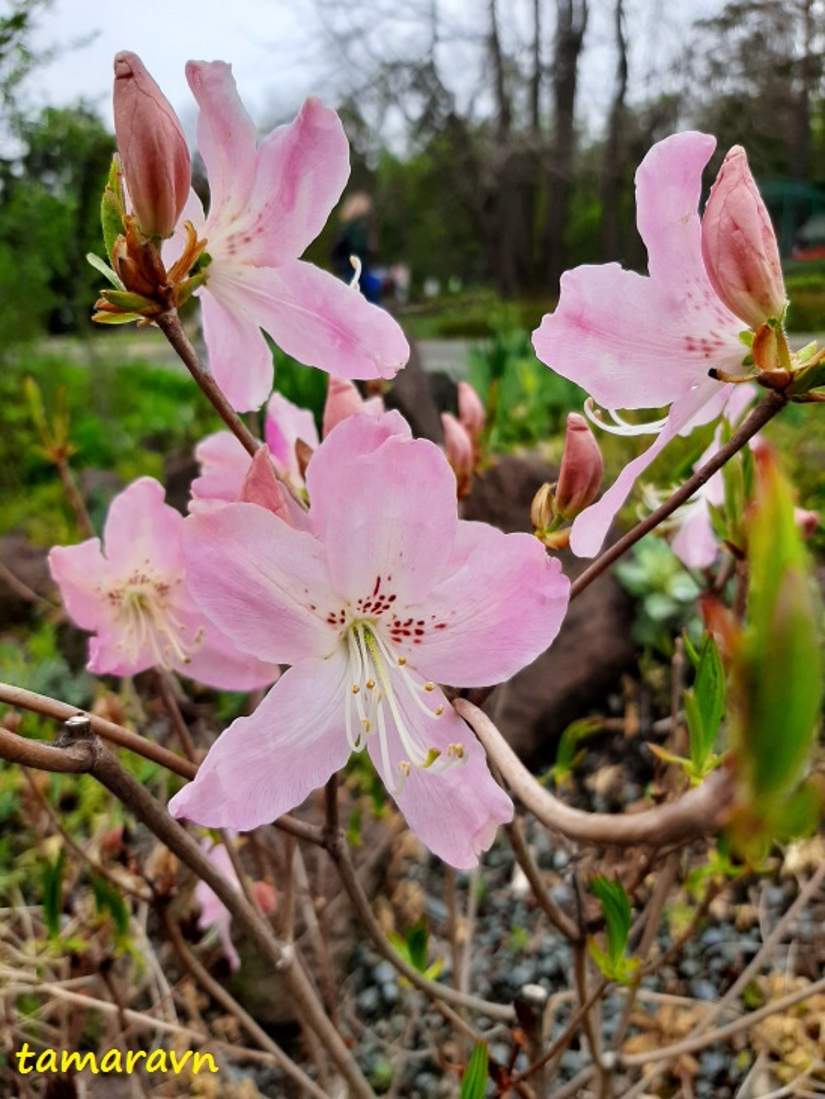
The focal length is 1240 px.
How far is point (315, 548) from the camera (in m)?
0.19
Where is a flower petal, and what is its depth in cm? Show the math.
Pixel: (447, 792)
Opposite edges: (402, 693), (477, 863)
Size in the image = √((477 - 402)² + (863 - 693)²) = 186 px
Real size ≈ 2.9 cm
Depth = focal length × real size / size in the image = 1240 × 2.9 / 186 = 19.3 cm
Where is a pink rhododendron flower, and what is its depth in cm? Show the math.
Pixel: (369, 639)
Opposite edges: (301, 801), (396, 413)
Size in the image = √((396 - 301)² + (801 - 413)²) = 399 px
Real size ≈ 6.0 cm
Depth = focal length × real size / size in the image = 1240 × 6.0 / 399 = 18.6 cm
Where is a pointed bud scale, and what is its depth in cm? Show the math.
Pixel: (149, 148)
Opposite edges: (127, 51), (169, 235)
Size in the image = √((169 - 127)² + (235 - 51)²) = 189 px
Real size ≈ 2.8 cm
Depth = focal length × real size / size in the image = 1240 × 2.8 / 189 = 18.4 cm
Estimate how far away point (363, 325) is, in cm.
20.6
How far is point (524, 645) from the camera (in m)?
0.18
